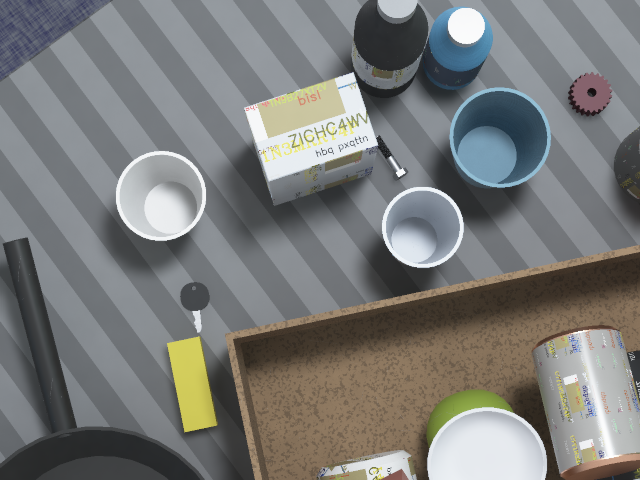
Input: Say the depth of the spot at pixel (312, 31).
Options: 0.13 m | 1.34 m | 0.28 m | 0.62 m
Output: 1.34 m
Input: I want to know how far the block @ (192, 384) is from the camera.
Options: 3.76 m | 1.29 m | 6.43 m | 2.20 m
Output: 1.29 m
Input: What's the distance to the cup @ (422, 227) from the camera position?
Options: 0.62 m | 1.31 m | 0.30 m | 0.14 m
Output: 1.31 m
Input: Work out how far the spot at pixel (637, 187) is from the camera's viewpoint.
Options: 3.85 m | 1.27 m | 0.73 m | 2.21 m
Output: 1.27 m
Input: So which is further, the spot at pixel (631, 450) or the spot at pixel (187, 99)?
Options: the spot at pixel (631, 450) | the spot at pixel (187, 99)
Output: the spot at pixel (187, 99)
Input: How far back from the lens is the key @ (195, 300)?
Options: 2.05 m | 3.22 m | 1.31 m | 5.06 m
Output: 1.31 m
